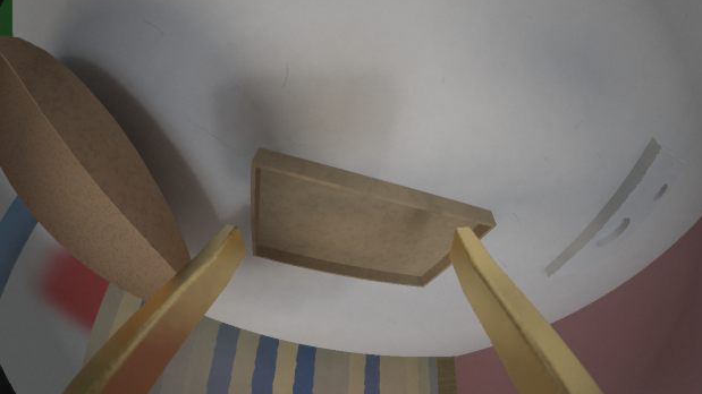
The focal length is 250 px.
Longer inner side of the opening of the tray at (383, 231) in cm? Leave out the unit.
11.7

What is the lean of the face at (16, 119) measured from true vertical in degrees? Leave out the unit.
50

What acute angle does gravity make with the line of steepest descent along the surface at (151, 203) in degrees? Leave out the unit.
35

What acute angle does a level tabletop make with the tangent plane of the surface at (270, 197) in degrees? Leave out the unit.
0

